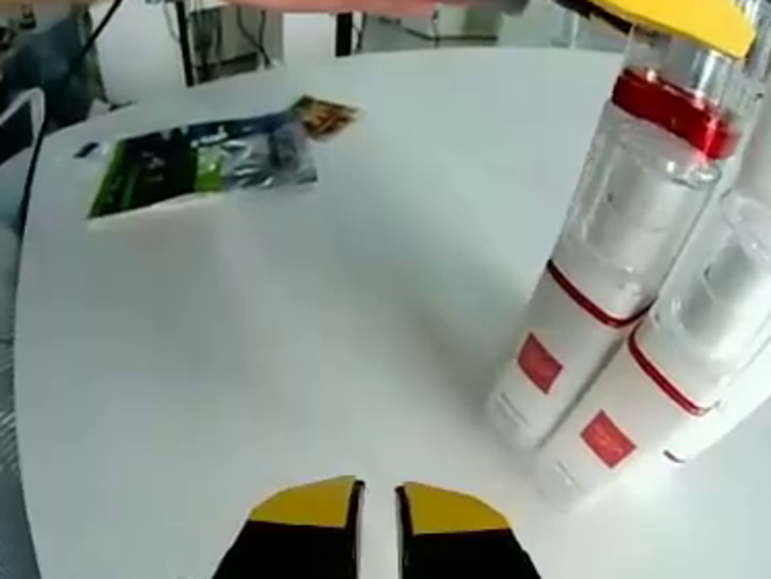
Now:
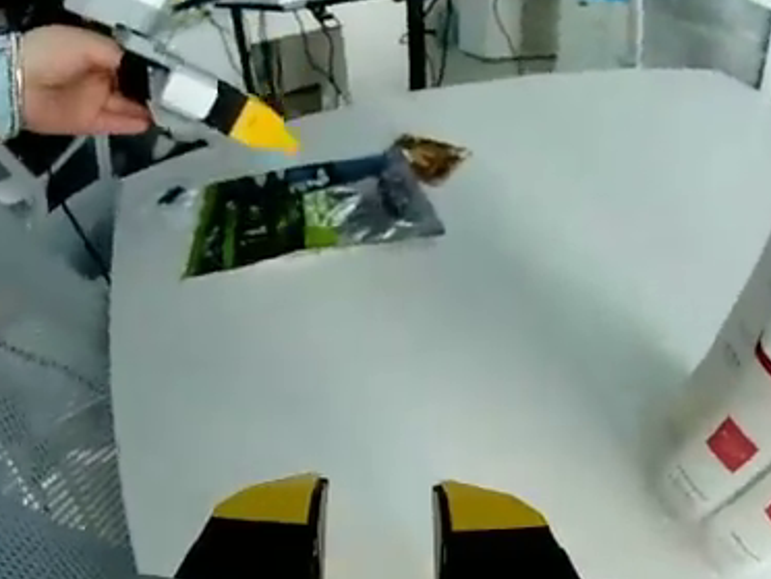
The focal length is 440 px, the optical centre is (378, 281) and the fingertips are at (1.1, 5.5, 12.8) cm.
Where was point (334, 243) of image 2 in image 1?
[219, 188]
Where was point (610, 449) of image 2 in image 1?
[444, 379]
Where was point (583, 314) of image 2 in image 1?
[434, 254]
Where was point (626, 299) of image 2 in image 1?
[481, 243]
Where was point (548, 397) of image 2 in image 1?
[386, 325]
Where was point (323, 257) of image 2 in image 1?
[208, 200]
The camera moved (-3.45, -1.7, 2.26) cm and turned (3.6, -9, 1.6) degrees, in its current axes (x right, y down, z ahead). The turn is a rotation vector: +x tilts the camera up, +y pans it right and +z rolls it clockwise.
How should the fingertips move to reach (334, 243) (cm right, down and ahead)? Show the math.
Match in image 1: (219, 188)
Lens distortion: too large to triangulate
Estimated depth ≈ 25.5 cm
Right of the camera = (x − centre x) × depth ÷ focal length = (334 − 378) × 25.5 ÷ 440 = -2.5 cm
Down from the camera = (y − centre y) × depth ÷ focal length = (243 − 281) × 25.5 ÷ 440 = -2.2 cm
From the fingertips = (right, down, depth) − fingertips = (-2.5, -2.2, 25.5) − (1.1, 5.5, 12.8) = (-3.6, -7.7, 12.7) cm
Between the fingers? no
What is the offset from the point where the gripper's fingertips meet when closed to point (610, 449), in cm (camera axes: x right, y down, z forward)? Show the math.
Match in image 1: (444, 379)
Lens distortion: too large to triangulate
Estimated depth ≈ 14.7 cm
Right of the camera ≈ 9.2 cm
Down from the camera ≈ 6.6 cm
From the fingertips = (right, down, depth) − fingertips = (9.2, 6.6, 14.7) − (1.1, 5.5, 12.8) = (8.1, 1.1, 1.9) cm
Between the fingers? no
